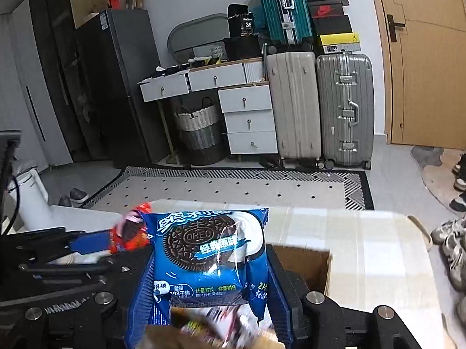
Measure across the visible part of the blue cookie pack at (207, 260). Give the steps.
Actual size ~ 4.5 cm
Edge pixels: (205, 210), (210, 306)
Apparent size = sqrt((210 - 205)**2 + (306 - 210)**2) = 96 px
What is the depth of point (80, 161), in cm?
276.2
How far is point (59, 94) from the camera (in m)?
2.322
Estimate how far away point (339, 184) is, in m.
1.358
